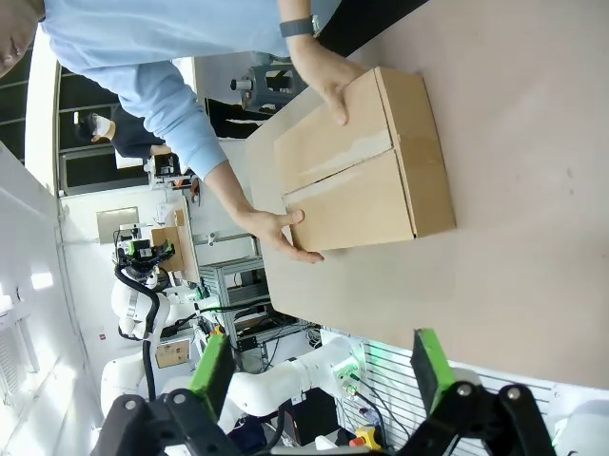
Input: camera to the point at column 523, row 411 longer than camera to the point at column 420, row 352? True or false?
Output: false
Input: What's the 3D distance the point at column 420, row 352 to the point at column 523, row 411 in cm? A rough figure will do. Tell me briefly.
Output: Around 5cm, point to point.
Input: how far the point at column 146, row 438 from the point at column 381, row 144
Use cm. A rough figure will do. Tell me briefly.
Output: Looks like 40cm.
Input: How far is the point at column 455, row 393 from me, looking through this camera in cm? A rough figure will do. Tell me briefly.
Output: About 9cm from the camera.
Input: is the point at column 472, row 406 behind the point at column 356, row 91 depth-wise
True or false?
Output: false
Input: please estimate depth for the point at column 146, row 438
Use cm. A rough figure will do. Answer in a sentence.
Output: The camera is 8cm from the point at column 146, row 438.
